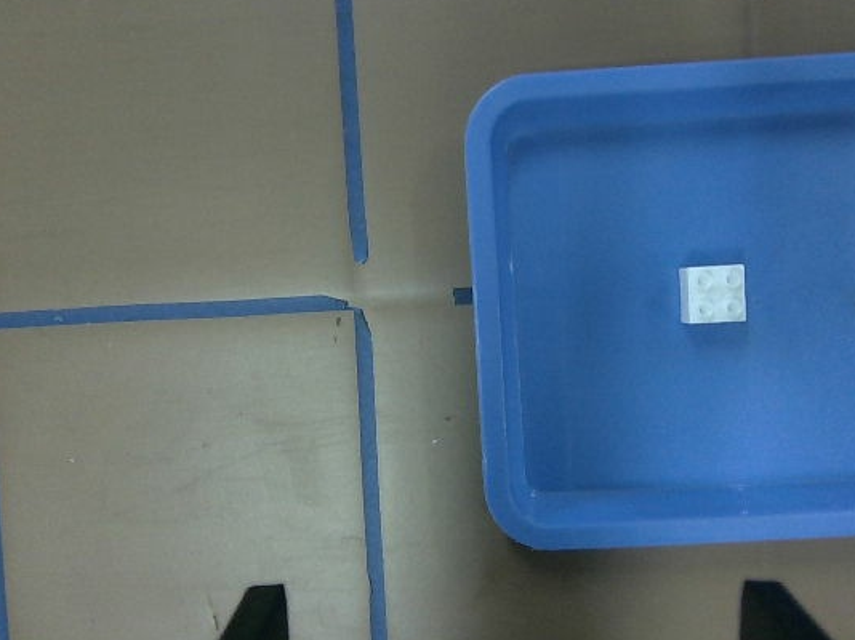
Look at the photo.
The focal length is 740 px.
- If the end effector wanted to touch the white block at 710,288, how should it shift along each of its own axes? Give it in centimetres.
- right 13.5 cm, up 4.6 cm and forward 29.4 cm
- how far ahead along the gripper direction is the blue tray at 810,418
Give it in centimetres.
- about 29.3 cm
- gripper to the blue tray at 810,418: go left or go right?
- right
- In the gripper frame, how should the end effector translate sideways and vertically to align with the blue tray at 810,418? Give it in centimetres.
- right 19.9 cm and down 3.3 cm
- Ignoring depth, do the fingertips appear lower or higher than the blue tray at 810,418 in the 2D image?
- lower
